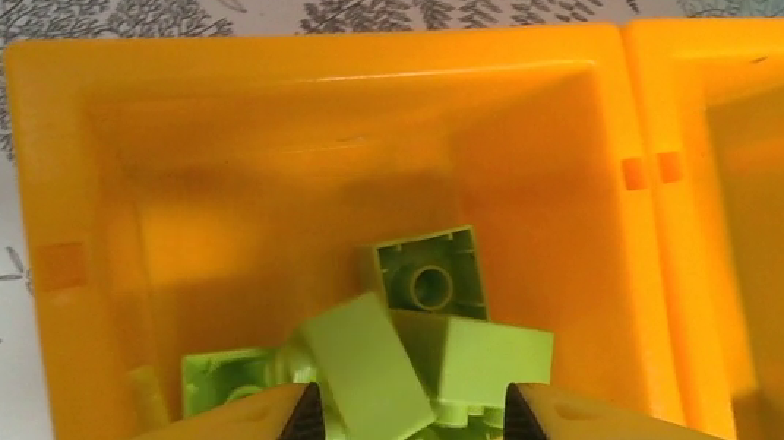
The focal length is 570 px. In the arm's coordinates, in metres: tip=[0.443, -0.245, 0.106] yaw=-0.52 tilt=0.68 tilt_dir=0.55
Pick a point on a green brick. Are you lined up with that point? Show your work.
Green brick: at (467, 360)
Spot straight below the gripper: (355, 376)
Offset right in the image: about 0.024 m
Offset up in the image: about 0.002 m
Image right, in the arm's axes = (cos(yaw), sin(yaw)) = (cos(-0.52), sin(-0.52)) = (0.868, -0.497)
Image up, in the arm's axes = (-sin(yaw), cos(yaw)) = (0.497, 0.868)
Move = offset right * image right + offset up * image up = 0.024 * (0.868, -0.497) + 0.002 * (0.497, 0.868) = (0.022, -0.010) m
Goal = tip + move = (0.443, -0.245) + (0.022, -0.010) = (0.465, -0.255) m
Distance to move = sqrt(0.022^2 + (-0.010)^2) = 0.024 m
Lined up (within 0.02 m)? 0.024 >= 0.02, so no
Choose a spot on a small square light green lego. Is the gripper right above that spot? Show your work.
Small square light green lego: at (424, 274)
Spot straight below the gripper: (355, 376)
Offset right in the image: about 0.027 m
Offset up in the image: about 0.023 m
Image right, in the arm's axes = (cos(yaw), sin(yaw)) = (cos(-0.52), sin(-0.52)) = (0.868, -0.497)
Image up, in the arm's axes = (-sin(yaw), cos(yaw)) = (0.497, 0.868)
Move = offset right * image right + offset up * image up = 0.027 * (0.868, -0.497) + 0.023 * (0.497, 0.868) = (0.035, 0.007) m
Goal = tip + move = (0.443, -0.245) + (0.035, 0.007) = (0.478, -0.238) m
Distance to move = sqrt(0.035^2 + 0.007^2) = 0.036 m
Lined up (within 0.02 m)? 0.036 >= 0.02, so no
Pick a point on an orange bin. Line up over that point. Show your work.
Orange bin: at (754, 104)
Spot straight below the gripper: (355, 376)
Offset right in the image: about 0.167 m
Offset up in the image: about 0.086 m
Image right, in the arm's axes = (cos(yaw), sin(yaw)) = (cos(-0.52), sin(-0.52)) = (0.868, -0.497)
Image up, in the arm's axes = (-sin(yaw), cos(yaw)) = (0.497, 0.868)
Move = offset right * image right + offset up * image up = 0.167 * (0.868, -0.497) + 0.086 * (0.497, 0.868) = (0.188, -0.008) m
Goal = tip + move = (0.443, -0.245) + (0.188, -0.008) = (0.631, -0.253) m
Distance to move = sqrt(0.188^2 + (-0.008)^2) = 0.188 m
Lined up to begin with (within 0.02 m)? 0.188 >= 0.02, so no
